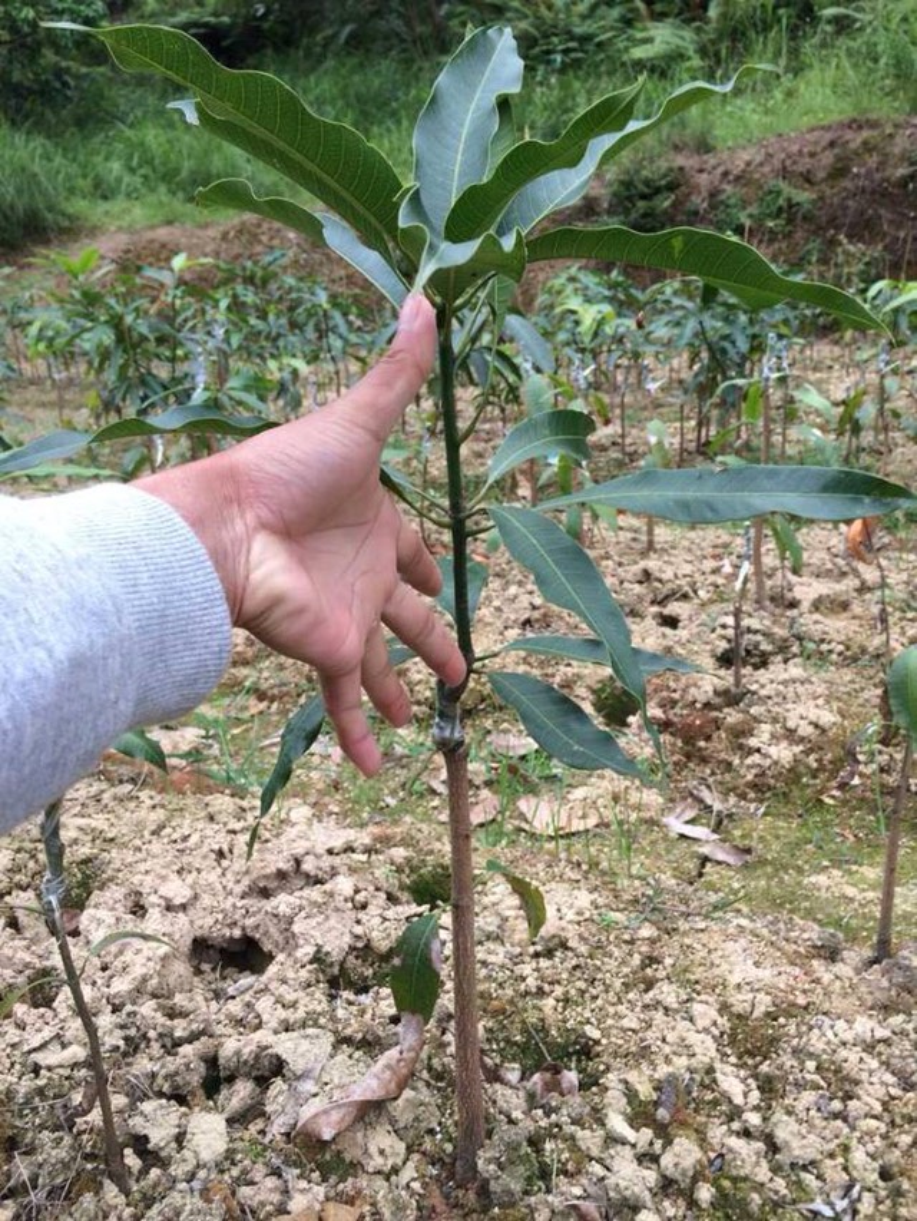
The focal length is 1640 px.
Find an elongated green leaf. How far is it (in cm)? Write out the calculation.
Position in the image: (705, 265)
Edges: (542, 234), (883, 326)
Size in the image = √((883 − 542)² + (326 − 234)²) = 353 px
Real size ≈ 16.4 cm
Depth = focal length × real size / size in the image = 1640 × 16.4 / 353 = 76.2 cm
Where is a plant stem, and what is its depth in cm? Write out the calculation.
Position in the image: (454, 778)
Edges: (447, 313), (469, 1180)
Size in the image = √((469 − 447)² + (1180 − 313)²) = 867 px
Real size ≈ 46.8 cm
Depth = focal length × real size / size in the image = 1640 × 46.8 / 867 = 88.5 cm
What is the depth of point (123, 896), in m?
1.144
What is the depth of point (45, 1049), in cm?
100.4
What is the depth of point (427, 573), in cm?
93.6
